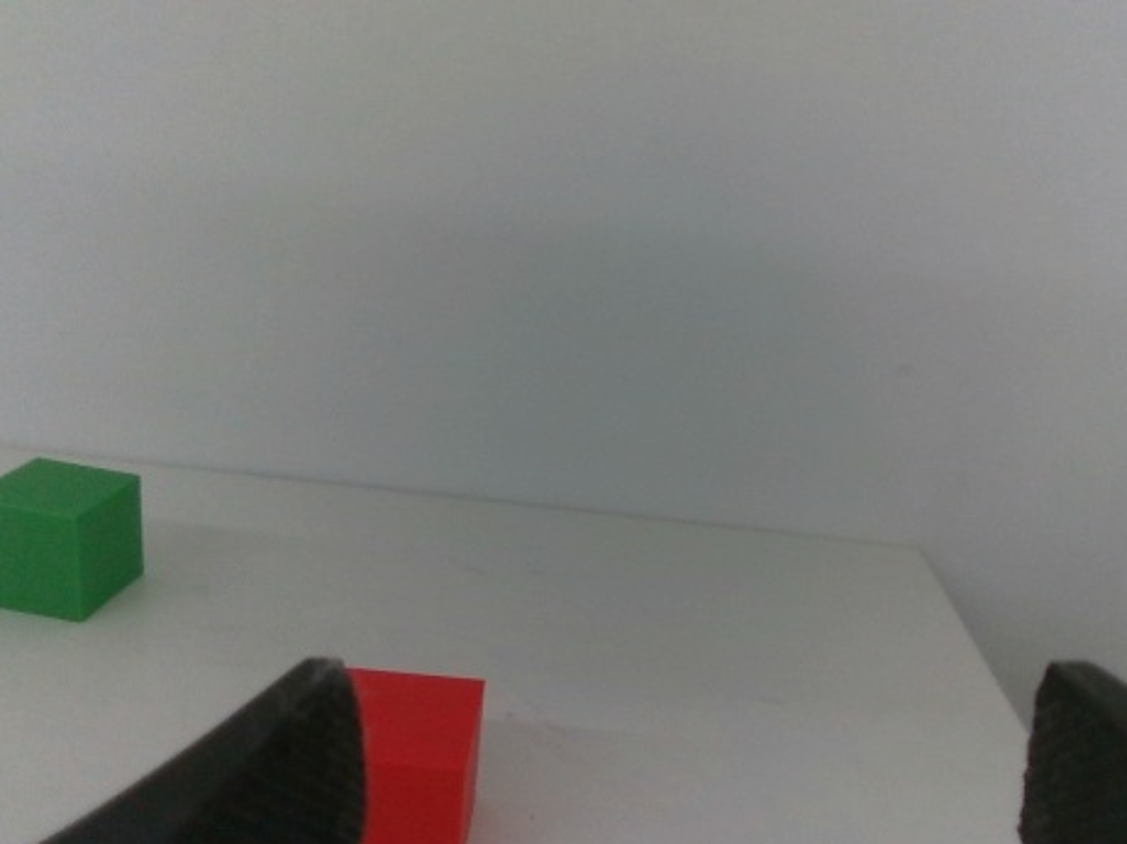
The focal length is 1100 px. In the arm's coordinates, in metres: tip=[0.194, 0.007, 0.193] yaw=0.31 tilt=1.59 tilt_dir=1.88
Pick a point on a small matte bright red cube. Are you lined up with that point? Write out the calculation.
Small matte bright red cube: at (413, 769)
Where the gripper would land if it went straight down: below the image
Offset right in the image ≈ -0.054 m
Offset up in the image ≈ 0.186 m
Image right, in the arm's axes = (cos(yaw), sin(yaw)) = (cos(0.31), sin(0.31)) = (0.952, 0.305)
Image up, in the arm's axes = (-sin(yaw), cos(yaw)) = (-0.305, 0.952)
Move = offset right × image right + offset up × image up = -0.054 × (0.952, 0.305) + 0.186 × (-0.305, 0.952) = (-0.108, 0.161) m
Goal = tip + move = (0.194, 0.007) + (-0.108, 0.161) = (0.086, 0.168) m
Length of the move = √((-0.108)² + 0.161²) = 0.194 m
Lined up (within 0.02 m)? 0.194 ≥ 0.02, so no
